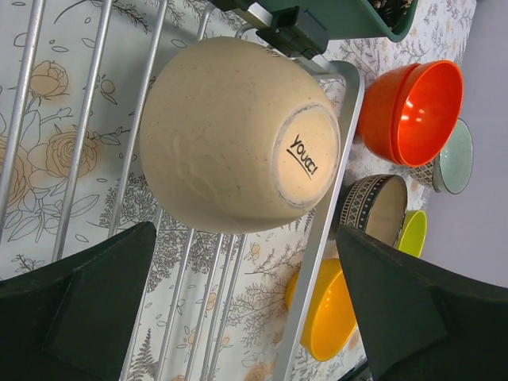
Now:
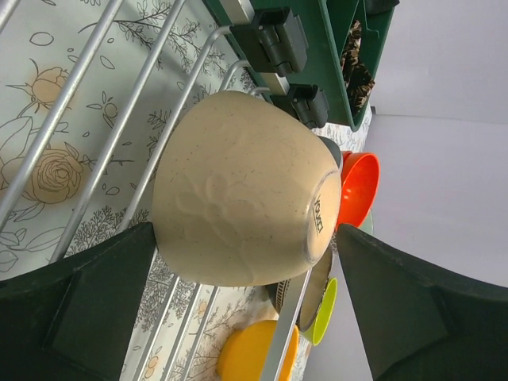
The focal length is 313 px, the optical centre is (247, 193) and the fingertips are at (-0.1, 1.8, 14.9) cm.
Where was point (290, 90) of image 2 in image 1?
[273, 19]
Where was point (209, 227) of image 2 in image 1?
[185, 184]
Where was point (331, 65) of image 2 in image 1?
out of view
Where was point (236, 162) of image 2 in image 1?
[196, 117]
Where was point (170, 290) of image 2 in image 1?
[218, 237]
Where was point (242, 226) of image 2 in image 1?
[210, 180]
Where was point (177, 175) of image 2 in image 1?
[152, 140]
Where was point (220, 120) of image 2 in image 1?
[183, 77]
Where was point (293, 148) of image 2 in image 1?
[251, 91]
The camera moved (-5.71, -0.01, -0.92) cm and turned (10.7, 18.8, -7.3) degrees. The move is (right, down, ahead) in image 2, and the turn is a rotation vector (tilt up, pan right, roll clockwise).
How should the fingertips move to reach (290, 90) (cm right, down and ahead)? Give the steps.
In image 1: (273, 19)
Lens distortion: small
Without the rotation = (273, 19) rotated by (-10.7, -18.8, 7.3) degrees = (188, 85)
Parallax in x = 188 − 290 = -102 px
Pixels from centre = 188 − 247 = -59 px
Depth = (focal length × move right − pixels from centre × move ahead) ÷ parallax = (313 × (-5.71) − (-59) × (-0.92)) ÷ (-102) = (-1787.23 − 54.28) ÷ (-102) = -1841.51 ÷ (-102) = 18.1 cm
Right of the camera = (x − centre x) × depth ÷ focal length = (290 − 247) × 18.1 ÷ 313 = 2.5 cm
Down from the camera = (y − centre y) × depth ÷ focal length = (90 − 193) × 18.1 ÷ 313 = -6.0 cm
From the fingertips = (right, down, depth) − fingertips = (2.5, -6.0, 18.1) − (-0.1, 1.8, 14.9) = (2.6, -7.8, 3.2) cm
Between the fingers? no
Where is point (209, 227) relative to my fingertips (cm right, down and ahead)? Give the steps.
In image 1: (185, 184)
Lens distortion: small
Without the rotation = (185, 184) rotated by (-10.7, -18.8, 7.3) degrees = (63, 230)
Parallax in x = 63 − 209 = -146 px
Pixels from centre = 63 − 247 = -184 px
Depth = (focal length × move right − pixels from centre × move ahead) ÷ parallax = (313 × (-5.71) − (-184) × (-0.92)) ÷ (-146) = (-1787.23 − 169.28) ÷ (-146) = -1956.51 ÷ (-146) = 13.4 cm
Right of the camera = (x − centre x) × depth ÷ focal length = (209 − 247) × 13.4 ÷ 313 = -1.6 cm
Down from the camera = (y − centre y) × depth ÷ focal length = (227 − 193) × 13.4 ÷ 313 = 1.5 cm
From the fingertips = (right, down, depth) − fingertips = (-1.6, 1.5, 13.4) − (-0.1, 1.8, 14.9) = (-1.5, -0.3, -1.5) cm
Between the fingers? maybe
